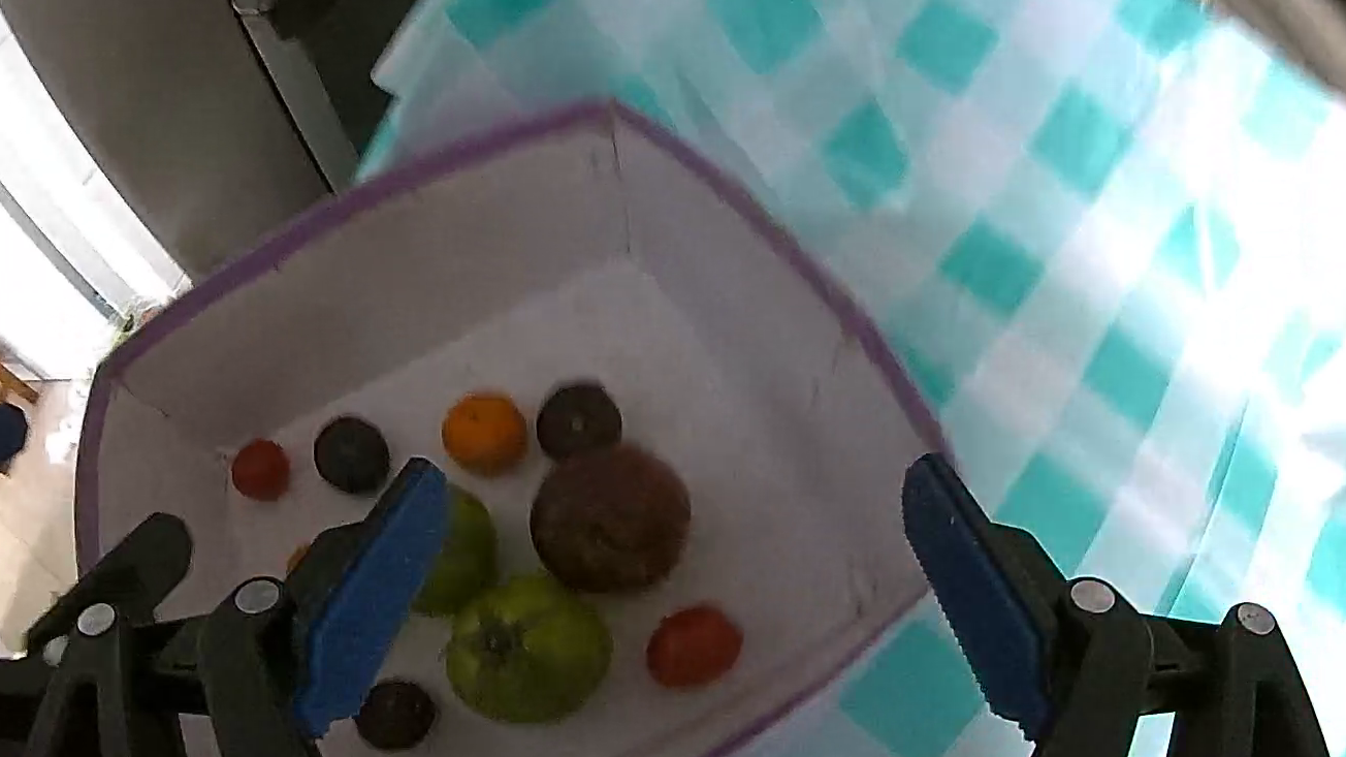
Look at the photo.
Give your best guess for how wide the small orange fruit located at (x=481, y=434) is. 41 mm
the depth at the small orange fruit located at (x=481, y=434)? 282 mm
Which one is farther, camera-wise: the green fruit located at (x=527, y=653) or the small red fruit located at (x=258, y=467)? the small red fruit
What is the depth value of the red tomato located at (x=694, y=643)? 227 mm
